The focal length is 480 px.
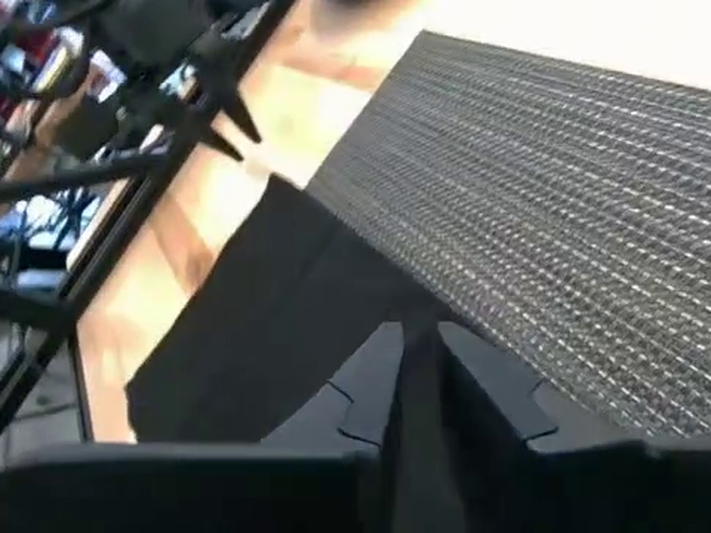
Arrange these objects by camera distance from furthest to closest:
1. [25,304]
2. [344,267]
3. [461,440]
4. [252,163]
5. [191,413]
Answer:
[25,304]
[252,163]
[191,413]
[344,267]
[461,440]

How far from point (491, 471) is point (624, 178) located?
0.615 ft

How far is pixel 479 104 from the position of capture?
0.29 meters

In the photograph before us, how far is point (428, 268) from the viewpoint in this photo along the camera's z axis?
10.51 inches

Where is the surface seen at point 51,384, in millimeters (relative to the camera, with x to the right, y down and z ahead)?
(-353, 137, 582)

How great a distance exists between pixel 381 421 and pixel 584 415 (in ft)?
0.09

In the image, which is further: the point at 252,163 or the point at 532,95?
the point at 252,163

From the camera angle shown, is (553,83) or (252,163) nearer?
(553,83)

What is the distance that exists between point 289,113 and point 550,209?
300mm

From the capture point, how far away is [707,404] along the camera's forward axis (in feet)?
0.52

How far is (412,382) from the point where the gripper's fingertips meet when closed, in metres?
0.14

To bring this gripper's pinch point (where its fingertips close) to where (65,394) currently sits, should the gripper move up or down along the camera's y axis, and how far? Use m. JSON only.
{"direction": "down", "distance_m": 0.120}

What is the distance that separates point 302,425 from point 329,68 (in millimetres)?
428

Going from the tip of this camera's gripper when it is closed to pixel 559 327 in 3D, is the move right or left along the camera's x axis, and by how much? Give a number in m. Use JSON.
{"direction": "right", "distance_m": 0.071}

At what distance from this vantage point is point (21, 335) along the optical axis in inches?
24.14

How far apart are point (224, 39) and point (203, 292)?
20.5cm

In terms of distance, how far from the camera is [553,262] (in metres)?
0.22

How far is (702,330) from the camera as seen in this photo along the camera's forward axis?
16.8cm

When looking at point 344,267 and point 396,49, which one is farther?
point 396,49

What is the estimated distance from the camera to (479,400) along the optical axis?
2.91 inches

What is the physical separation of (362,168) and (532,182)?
13.7 cm

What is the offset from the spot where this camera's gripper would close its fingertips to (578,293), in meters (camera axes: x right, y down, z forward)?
(0.080, -0.007, 0.096)

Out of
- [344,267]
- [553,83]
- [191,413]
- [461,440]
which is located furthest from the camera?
[191,413]

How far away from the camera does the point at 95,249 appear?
614 mm

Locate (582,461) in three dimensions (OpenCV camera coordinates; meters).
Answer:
(0.022, 0.019, 0.045)

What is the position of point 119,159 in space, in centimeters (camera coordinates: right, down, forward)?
(-26.4, -12.1, 55.8)

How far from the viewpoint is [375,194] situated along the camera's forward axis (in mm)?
325
